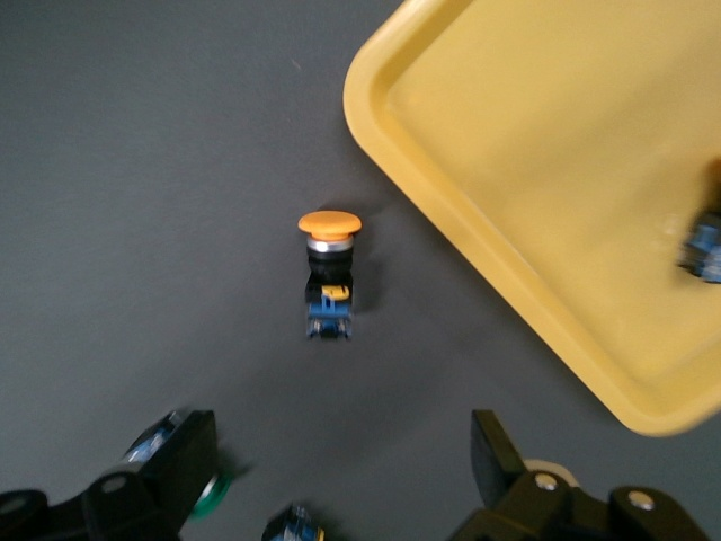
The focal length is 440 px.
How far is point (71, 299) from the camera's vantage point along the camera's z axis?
304mm

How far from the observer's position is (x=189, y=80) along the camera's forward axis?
0.850ft

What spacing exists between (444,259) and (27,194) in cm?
27.6

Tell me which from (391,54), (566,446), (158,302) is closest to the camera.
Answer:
(391,54)

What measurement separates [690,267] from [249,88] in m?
0.307

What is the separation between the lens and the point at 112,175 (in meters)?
0.277

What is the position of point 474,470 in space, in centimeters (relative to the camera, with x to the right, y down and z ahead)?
(3.7, 6.6, 14.4)

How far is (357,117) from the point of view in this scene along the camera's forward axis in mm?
241

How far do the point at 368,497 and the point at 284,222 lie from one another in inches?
9.47

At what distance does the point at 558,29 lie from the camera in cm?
24.9

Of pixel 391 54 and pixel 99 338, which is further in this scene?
pixel 99 338

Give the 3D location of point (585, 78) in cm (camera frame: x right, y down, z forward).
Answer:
(13.2, -11.6, 25.8)

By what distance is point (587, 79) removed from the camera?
25.8 cm

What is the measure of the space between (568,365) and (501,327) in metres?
0.050

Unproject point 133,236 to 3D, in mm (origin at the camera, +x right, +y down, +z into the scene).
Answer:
(-154, -24, 290)

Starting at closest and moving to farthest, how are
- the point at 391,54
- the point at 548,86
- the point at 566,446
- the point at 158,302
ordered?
the point at 391,54, the point at 548,86, the point at 158,302, the point at 566,446

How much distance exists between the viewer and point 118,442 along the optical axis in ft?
1.130

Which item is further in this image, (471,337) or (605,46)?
(471,337)

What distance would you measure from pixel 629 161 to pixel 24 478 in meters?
0.511

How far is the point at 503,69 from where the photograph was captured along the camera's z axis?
256mm

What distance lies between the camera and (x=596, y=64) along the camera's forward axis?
255 millimetres

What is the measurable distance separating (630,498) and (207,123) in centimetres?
27.1

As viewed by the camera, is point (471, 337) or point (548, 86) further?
point (471, 337)
